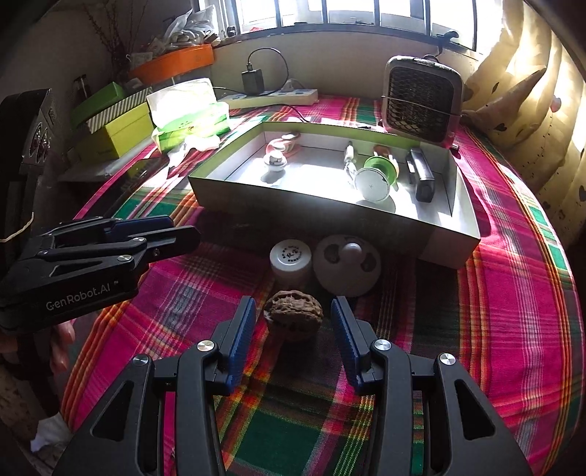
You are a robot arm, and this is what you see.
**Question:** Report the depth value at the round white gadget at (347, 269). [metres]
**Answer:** About 0.134m from the camera.

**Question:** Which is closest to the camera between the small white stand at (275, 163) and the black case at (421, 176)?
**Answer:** Looks like the black case.

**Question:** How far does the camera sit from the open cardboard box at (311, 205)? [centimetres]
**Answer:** Close to 15.3cm.

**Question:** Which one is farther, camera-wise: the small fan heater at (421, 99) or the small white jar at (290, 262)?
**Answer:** The small fan heater, by depth.

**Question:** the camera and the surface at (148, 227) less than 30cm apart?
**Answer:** yes

